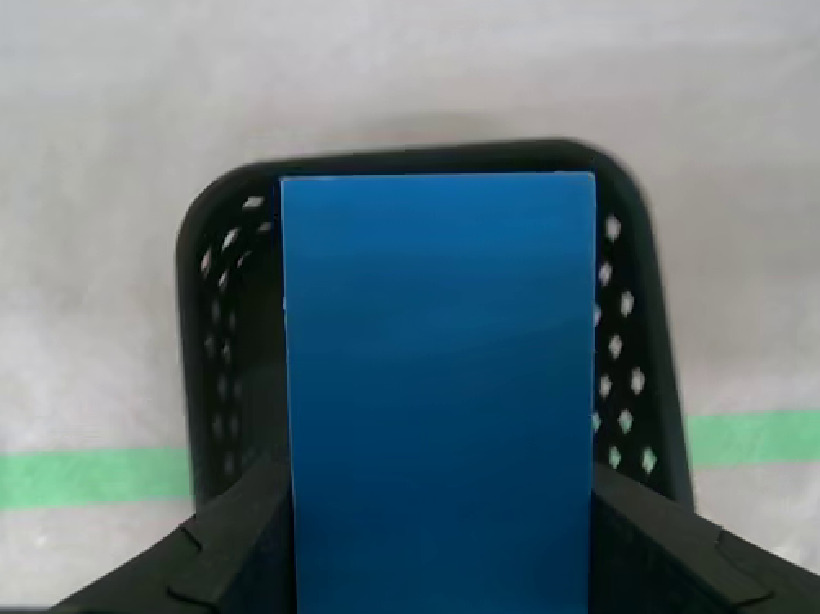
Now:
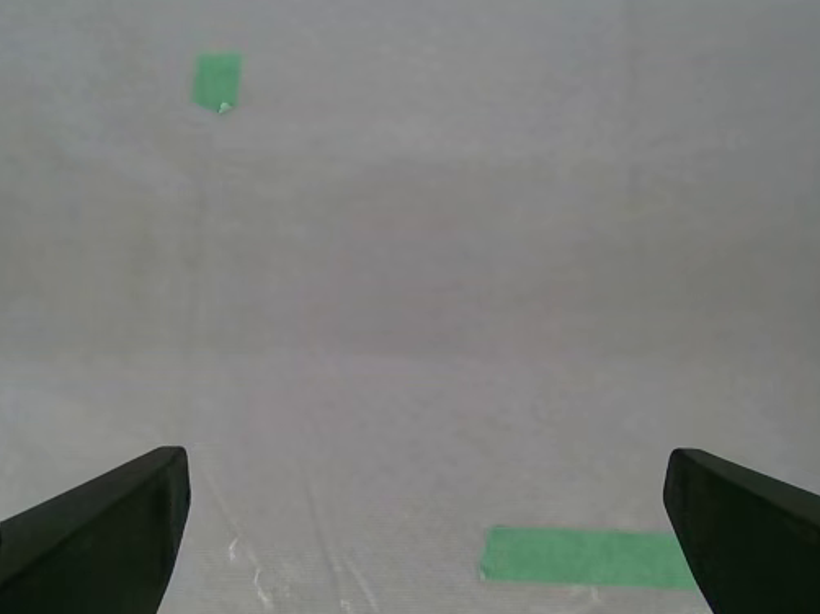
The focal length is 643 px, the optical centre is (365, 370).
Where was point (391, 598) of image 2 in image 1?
out of view
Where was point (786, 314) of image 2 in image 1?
[21, 220]
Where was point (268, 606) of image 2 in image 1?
out of view
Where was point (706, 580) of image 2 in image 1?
on the gripper
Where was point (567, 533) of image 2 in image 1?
out of view
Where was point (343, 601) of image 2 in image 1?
out of view
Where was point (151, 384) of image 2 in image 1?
out of view
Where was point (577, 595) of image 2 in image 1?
out of view
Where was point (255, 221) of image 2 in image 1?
out of view
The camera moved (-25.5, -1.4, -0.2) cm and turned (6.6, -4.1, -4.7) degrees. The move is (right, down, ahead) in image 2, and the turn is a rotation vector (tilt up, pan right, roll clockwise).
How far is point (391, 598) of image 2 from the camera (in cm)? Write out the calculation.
Match in image 1: out of view, so can't triangulate
Estimated depth ≈ 21.5 cm
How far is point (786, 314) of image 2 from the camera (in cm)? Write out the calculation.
Match in image 1: (21, 220)
Lens distortion: small
Corrected for the turn = (21, 220) rotated by (-6.6, 4.1, 4.7) degrees = (94, 276)
Disparity in x = 94 − 786 = -692 px
Pixels from centre = 94 − 365 = -271 px
Depth = (focal length × move right − pixels from centre × move ahead) ÷ disparity = (643 × (-25.5) − (-271) × (-0.2)) ÷ (-692) = (-16396.5 − 54.2) ÷ (-692) = -16450.7 ÷ (-692) = 23.8 cm
